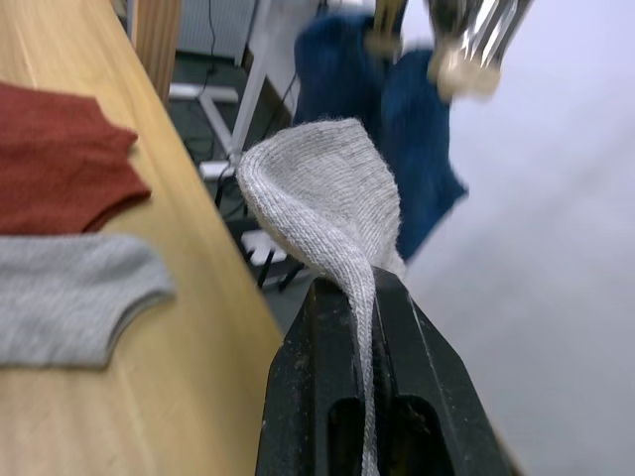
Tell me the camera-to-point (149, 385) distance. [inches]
That's 8.9 inches.
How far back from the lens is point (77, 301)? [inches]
9.0 inches.
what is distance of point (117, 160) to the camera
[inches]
I'd estimate 12.0 inches.
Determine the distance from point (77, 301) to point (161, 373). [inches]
Estimated: 2.6 inches.
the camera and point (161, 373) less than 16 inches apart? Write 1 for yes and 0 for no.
1
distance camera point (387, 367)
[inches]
2.6 inches.
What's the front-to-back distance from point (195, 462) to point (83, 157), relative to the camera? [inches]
Estimated 3.4 inches.
